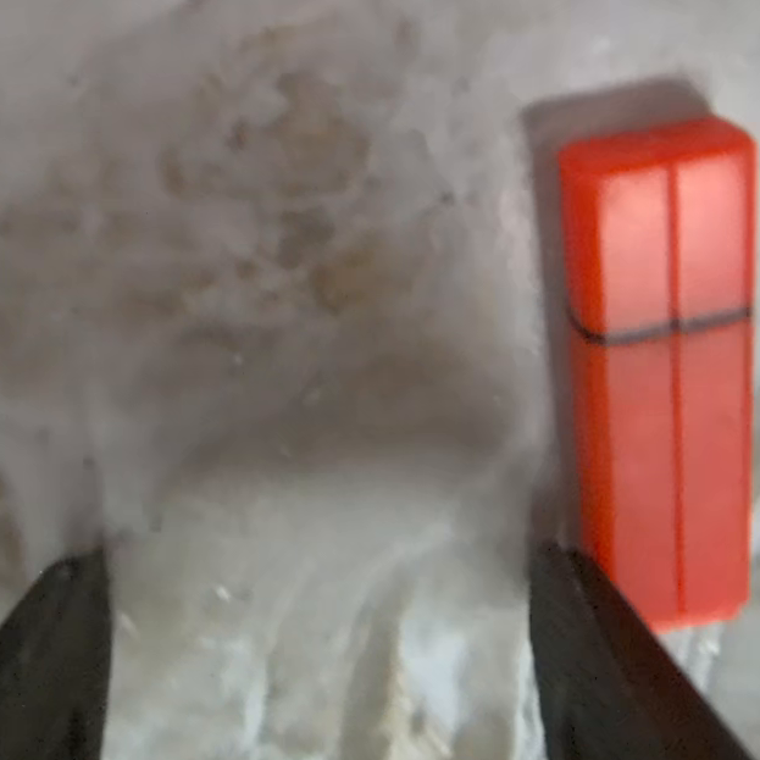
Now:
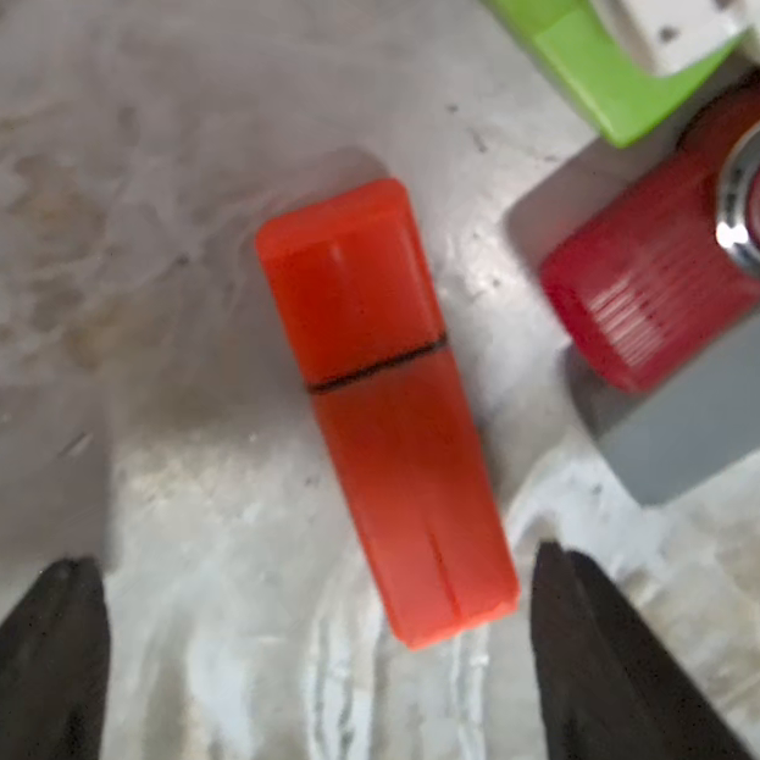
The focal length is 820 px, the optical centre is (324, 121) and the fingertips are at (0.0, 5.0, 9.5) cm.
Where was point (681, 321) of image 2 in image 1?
out of view
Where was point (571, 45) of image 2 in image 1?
out of view
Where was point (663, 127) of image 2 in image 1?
out of view
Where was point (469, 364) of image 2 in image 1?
[748, 329]
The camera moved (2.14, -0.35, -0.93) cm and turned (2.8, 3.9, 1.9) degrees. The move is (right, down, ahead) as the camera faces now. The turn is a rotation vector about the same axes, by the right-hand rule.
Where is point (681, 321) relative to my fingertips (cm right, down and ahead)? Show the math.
Match in image 1: out of view, so can't triangulate
Depth ≈ 8.7 cm
Right of the camera = (x - centre x) · depth / focal length = (681 - 324) · 8.7 / 820 = 3.8 cm
Down from the camera = (y - centre y) · depth / focal length = (321 - 121) · 8.7 / 820 = 2.1 cm
From the fingertips = (right, down, depth) - fingertips = (3.8, 2.1, 8.7) - (0.0, 5.0, 9.5) = (3.8, -2.9, -0.8) cm
Between the fingers? no
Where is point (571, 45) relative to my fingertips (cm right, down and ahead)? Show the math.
Match in image 1: out of view, so can't triangulate
Depth ≈ 7.8 cm
Right of the camera = (x - centre x) · depth / focal length = (571 - 324) · 7.8 / 820 = 2.3 cm
Down from the camera = (y - centre y) · depth / focal length = (45 - 121) · 7.8 / 820 = -0.7 cm
From the fingertips = (right, down, depth) - fingertips = (2.3, -0.7, 7.8) - (0.0, 5.0, 9.5) = (2.3, -5.7, -1.7) cm
Between the fingers? no
